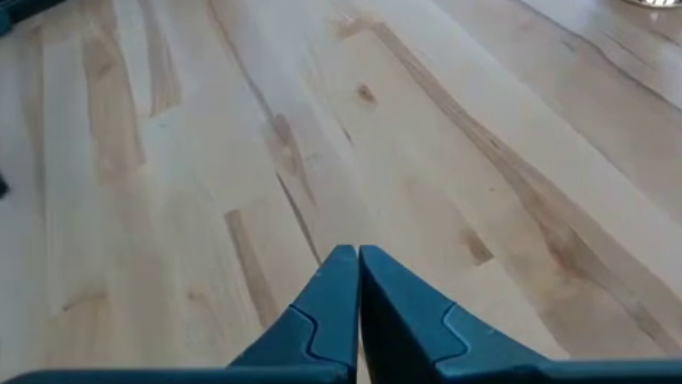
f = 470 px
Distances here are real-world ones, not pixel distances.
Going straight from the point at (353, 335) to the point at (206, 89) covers 36 centimetres.
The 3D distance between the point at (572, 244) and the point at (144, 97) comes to 35 centimetres.
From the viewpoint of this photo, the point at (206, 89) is 39 centimetres away.
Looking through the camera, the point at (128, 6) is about 50 centimetres away.
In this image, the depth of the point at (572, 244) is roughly 26 centimetres.
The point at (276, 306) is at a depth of 27 centimetres.
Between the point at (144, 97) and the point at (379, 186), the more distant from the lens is the point at (144, 97).
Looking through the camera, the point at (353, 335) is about 7 centimetres away.
